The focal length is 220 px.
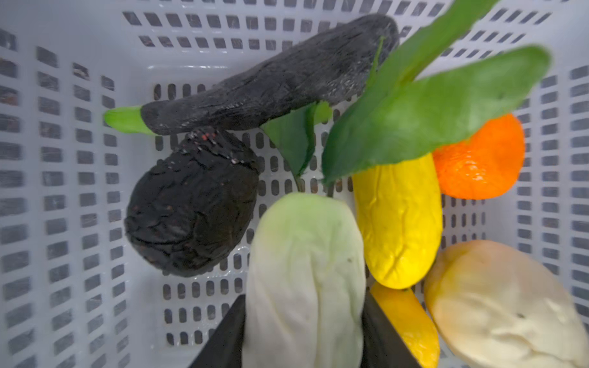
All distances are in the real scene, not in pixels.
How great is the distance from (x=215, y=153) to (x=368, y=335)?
9.2 centimetres

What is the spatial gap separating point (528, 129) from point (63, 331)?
0.303 m

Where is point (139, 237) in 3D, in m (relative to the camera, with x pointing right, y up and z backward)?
(-0.067, -0.022, -0.095)

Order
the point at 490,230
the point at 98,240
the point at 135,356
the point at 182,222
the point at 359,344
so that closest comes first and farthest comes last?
the point at 359,344, the point at 182,222, the point at 98,240, the point at 135,356, the point at 490,230

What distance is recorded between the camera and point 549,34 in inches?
5.30

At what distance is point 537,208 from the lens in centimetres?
15.3

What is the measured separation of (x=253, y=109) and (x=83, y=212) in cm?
10.2

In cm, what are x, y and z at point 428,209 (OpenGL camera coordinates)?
(7.3, -1.3, -11.6)

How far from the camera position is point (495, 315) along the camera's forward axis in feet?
0.350

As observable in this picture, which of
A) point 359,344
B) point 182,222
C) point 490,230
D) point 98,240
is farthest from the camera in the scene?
point 490,230

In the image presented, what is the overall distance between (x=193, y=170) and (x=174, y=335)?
125mm

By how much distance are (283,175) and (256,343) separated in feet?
0.348

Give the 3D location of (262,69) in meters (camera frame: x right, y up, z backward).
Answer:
(-0.018, 0.060, -0.121)

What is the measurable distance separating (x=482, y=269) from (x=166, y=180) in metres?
0.166

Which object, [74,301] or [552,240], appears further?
[552,240]

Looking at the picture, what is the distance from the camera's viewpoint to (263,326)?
6.1 centimetres

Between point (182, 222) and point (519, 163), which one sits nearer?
point (182, 222)

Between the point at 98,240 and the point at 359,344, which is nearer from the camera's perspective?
the point at 359,344

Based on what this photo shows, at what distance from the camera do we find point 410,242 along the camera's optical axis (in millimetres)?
119

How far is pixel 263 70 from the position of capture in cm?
12.1

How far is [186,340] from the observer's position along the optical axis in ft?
0.511

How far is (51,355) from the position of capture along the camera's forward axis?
0.100 meters

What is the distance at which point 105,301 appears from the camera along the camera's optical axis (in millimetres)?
125
